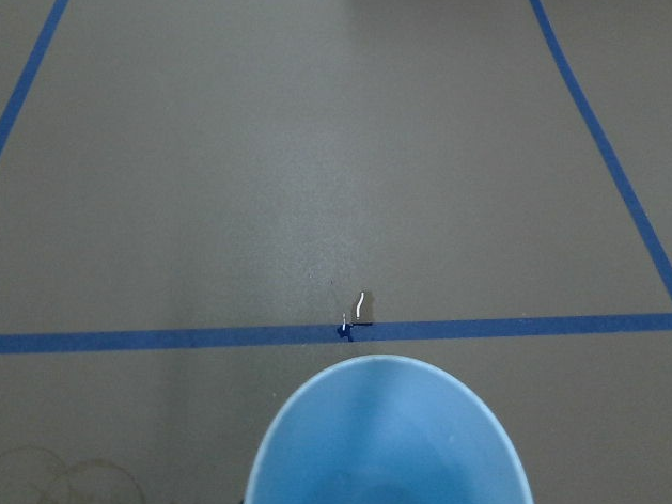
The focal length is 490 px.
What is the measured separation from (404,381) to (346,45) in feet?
0.979

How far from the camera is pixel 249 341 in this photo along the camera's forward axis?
247 millimetres

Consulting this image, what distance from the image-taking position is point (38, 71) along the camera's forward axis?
1.126 feet

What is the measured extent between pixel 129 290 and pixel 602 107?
34.4 centimetres

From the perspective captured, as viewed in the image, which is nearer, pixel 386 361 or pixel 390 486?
pixel 386 361

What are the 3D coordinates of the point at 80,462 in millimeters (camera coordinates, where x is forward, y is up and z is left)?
(212, -91, 110)

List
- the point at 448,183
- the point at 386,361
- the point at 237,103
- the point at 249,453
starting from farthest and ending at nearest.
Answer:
the point at 237,103
the point at 448,183
the point at 249,453
the point at 386,361

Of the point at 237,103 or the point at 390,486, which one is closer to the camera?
the point at 390,486

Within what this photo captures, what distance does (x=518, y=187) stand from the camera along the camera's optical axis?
1.028 ft

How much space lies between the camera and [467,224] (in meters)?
0.295

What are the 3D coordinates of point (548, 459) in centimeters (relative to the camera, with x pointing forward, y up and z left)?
(22.5, -9.5, -9.7)

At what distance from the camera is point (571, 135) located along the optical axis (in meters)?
0.343

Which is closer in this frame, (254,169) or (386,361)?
(386,361)

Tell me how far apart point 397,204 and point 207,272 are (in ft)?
0.391

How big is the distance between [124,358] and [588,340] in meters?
0.235

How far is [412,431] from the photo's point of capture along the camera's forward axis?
0.561 ft

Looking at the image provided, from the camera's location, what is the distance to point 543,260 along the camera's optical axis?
0.932 feet

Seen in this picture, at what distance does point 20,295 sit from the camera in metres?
0.252

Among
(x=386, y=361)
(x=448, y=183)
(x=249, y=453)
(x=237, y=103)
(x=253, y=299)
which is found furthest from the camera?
(x=237, y=103)

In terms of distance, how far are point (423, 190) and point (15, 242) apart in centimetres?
23.5

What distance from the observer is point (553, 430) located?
23.2cm

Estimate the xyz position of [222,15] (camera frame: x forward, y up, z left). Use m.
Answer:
(0.391, 0.188, 0.090)

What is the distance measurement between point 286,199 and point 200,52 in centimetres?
15.2
